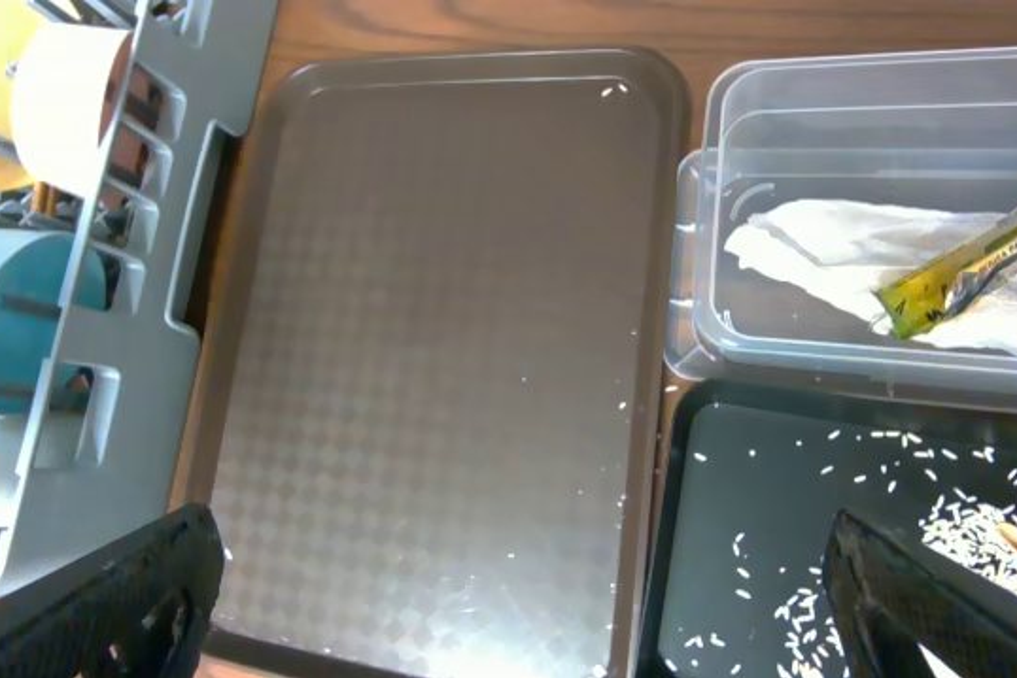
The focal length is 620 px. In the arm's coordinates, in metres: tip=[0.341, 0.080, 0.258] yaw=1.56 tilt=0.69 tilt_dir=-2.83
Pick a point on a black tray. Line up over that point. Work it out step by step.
Black tray: at (760, 493)
Spot straight below the gripper: (633, 501)
Offset right in the image ≈ 0.068 m
Offset up in the image ≈ 0.005 m
Image right, in the arm's axes = (cos(yaw), sin(yaw)) = (cos(1.56), sin(1.56)) = (0.011, 1.000)
Image up, in the arm's axes = (-sin(yaw), cos(yaw)) = (-1.000, 0.011)
Move = offset right * image right + offset up * image up = 0.068 * (0.011, 1.000) + 0.005 * (-1.000, 0.011) = (-0.004, 0.068) m
Target = tip + move = (0.341, 0.080) + (-0.004, 0.068) = (0.337, 0.148) m
Length of the move = sqrt((-0.004)^2 + 0.068^2) = 0.068 m
Lined up already (within 0.02 m)? 0.068 >= 0.02, so no
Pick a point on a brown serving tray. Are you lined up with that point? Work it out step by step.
Brown serving tray: at (426, 405)
Spot straight below the gripper: (633, 501)
Offset right in the image ≈ -0.126 m
Offset up in the image ≈ 0.056 m
Image right, in the arm's axes = (cos(yaw), sin(yaw)) = (cos(1.56), sin(1.56)) = (0.011, 1.000)
Image up, in the arm's axes = (-sin(yaw), cos(yaw)) = (-1.000, 0.011)
Move = offset right * image right + offset up * image up = -0.126 * (0.011, 1.000) + 0.056 * (-1.000, 0.011) = (-0.057, -0.125) m
Target = tip + move = (0.341, 0.080) + (-0.057, -0.125) = (0.284, -0.045) m
Length of the move = sqrt((-0.057)^2 + (-0.125)^2) = 0.137 m
Lined up (within 0.02 m)? 0.137 >= 0.02, so no
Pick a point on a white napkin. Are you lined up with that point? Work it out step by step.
White napkin: at (832, 246)
Spot straight below the gripper: (633, 501)
Offset right in the image ≈ 0.111 m
Offset up in the image ≈ 0.132 m
Image right, in the arm's axes = (cos(yaw), sin(yaw)) = (cos(1.56), sin(1.56)) = (0.011, 1.000)
Image up, in the arm's axes = (-sin(yaw), cos(yaw)) = (-1.000, 0.011)
Move = offset right * image right + offset up * image up = 0.111 * (0.011, 1.000) + 0.132 * (-1.000, 0.011) = (-0.131, 0.112) m
Target = tip + move = (0.341, 0.080) + (-0.131, 0.112) = (0.210, 0.192) m
Length of the move = sqrt((-0.131)^2 + 0.112^2) = 0.172 m
Lined up (within 0.02 m)? 0.172 >= 0.02, so no
